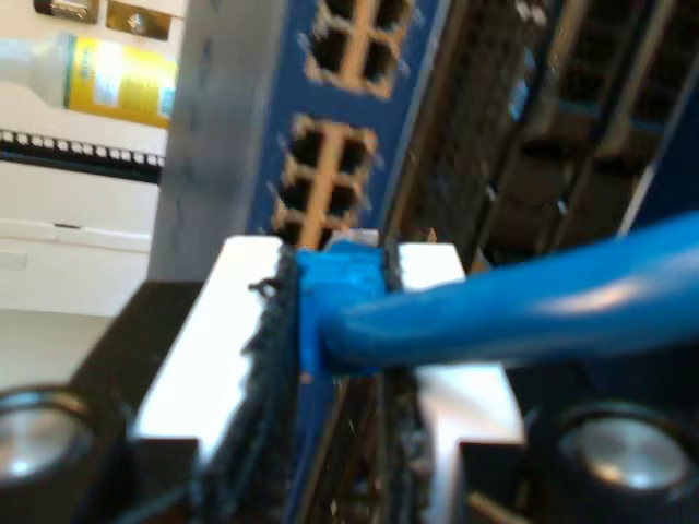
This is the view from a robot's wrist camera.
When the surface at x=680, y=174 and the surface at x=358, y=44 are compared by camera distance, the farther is the surface at x=680, y=174.
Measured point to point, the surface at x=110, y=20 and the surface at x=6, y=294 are 117 cm apart.
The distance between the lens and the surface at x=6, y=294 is 270 cm.
